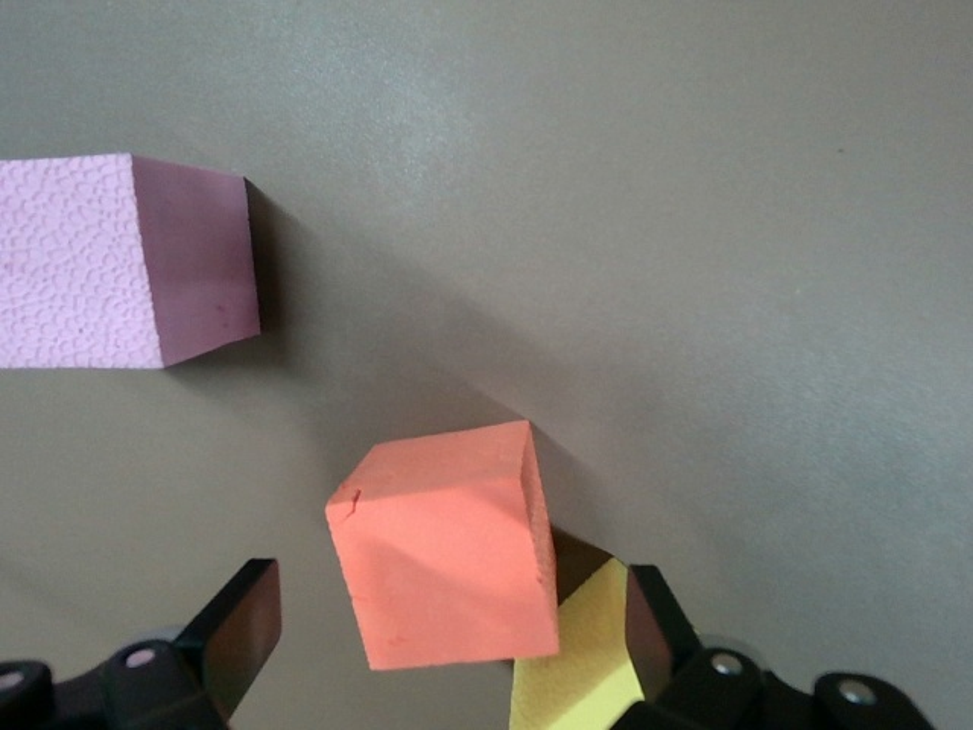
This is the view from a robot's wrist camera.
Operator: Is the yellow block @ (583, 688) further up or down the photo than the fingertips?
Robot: down
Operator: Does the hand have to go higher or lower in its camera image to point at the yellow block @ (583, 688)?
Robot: down
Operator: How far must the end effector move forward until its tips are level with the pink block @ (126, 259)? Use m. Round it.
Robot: 0.01m
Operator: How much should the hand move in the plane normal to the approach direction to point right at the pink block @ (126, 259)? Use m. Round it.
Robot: left by 0.09m, up by 0.09m
